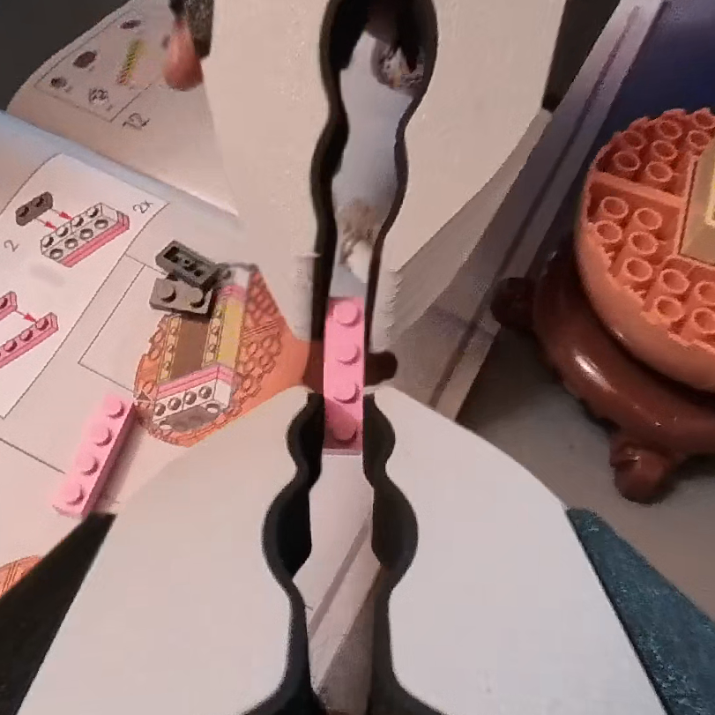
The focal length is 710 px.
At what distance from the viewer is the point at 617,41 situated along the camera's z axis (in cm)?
30.2

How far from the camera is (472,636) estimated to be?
0.07 meters

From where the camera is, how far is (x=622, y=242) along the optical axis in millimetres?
168

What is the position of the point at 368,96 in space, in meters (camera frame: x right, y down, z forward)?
(0.004, -0.090, 0.268)

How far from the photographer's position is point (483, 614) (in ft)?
0.25

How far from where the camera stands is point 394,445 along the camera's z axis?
10.8 cm

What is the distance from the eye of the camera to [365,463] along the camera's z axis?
4.83 inches

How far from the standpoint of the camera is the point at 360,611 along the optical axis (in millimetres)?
163

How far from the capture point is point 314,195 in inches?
5.47

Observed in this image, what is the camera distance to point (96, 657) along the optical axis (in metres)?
0.07

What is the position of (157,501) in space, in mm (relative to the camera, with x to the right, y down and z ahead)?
(-28, 21, 96)
